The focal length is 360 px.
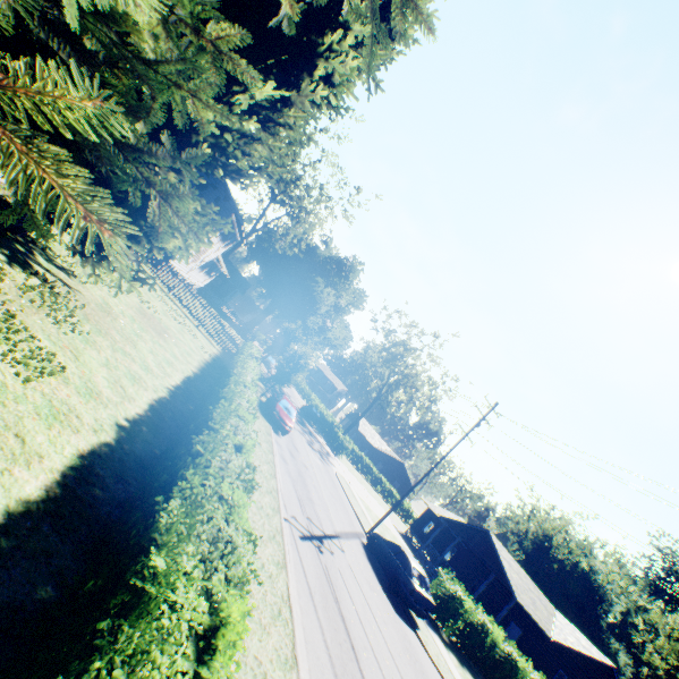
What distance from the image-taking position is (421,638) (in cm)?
1524

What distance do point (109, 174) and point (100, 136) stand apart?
299 mm

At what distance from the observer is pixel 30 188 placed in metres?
3.18

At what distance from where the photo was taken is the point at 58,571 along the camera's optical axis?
4319mm

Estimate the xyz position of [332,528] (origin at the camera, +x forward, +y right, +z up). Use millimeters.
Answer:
(16659, -297, -8540)

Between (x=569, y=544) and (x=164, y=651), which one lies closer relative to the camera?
(x=164, y=651)

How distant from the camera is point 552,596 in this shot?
175 feet

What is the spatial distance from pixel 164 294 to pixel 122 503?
2145 centimetres

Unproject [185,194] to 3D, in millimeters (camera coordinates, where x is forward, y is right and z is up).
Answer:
(3826, -1627, 1537)

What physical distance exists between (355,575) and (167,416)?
972 cm

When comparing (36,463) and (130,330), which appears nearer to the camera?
(36,463)

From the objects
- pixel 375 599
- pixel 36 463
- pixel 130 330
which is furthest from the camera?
pixel 375 599

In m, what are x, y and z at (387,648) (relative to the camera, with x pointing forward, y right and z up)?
(11.33, 1.46, -9.45)

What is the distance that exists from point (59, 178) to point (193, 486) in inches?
165

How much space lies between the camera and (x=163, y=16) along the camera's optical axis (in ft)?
11.4

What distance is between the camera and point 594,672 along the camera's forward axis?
1097 inches

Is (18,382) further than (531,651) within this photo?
No

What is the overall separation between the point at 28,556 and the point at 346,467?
42959 mm

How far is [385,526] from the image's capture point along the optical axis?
34.7 m

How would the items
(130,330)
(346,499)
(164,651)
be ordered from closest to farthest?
(164,651) < (130,330) < (346,499)

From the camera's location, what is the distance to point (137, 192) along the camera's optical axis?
11.1 feet

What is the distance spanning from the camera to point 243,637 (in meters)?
2.91

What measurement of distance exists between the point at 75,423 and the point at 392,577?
640 inches
